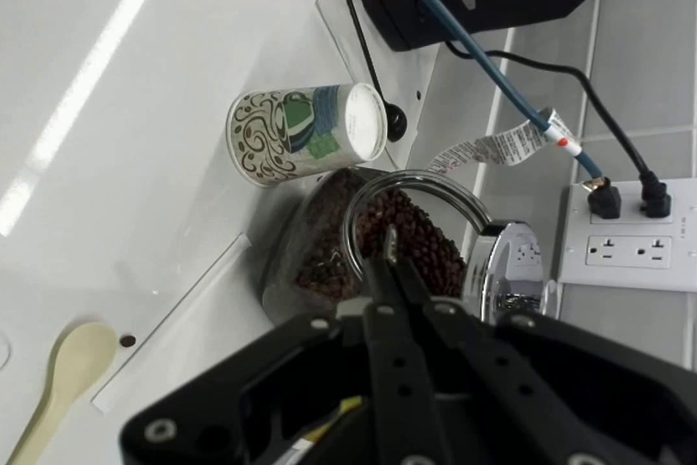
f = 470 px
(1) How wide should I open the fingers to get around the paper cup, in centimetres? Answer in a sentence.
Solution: The real-world width of the paper cup is close to 7 centimeters.
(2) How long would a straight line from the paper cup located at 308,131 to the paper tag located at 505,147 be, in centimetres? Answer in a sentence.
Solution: The real-world distance between the paper cup located at 308,131 and the paper tag located at 505,147 is approximately 21 centimeters.
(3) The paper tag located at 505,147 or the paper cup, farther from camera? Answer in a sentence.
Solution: In this photo, of the paper tag located at 505,147 and the paper cup, the more distant one is the paper tag.
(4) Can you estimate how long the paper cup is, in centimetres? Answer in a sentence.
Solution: At full length, the paper cup measures close to 14 centimeters.
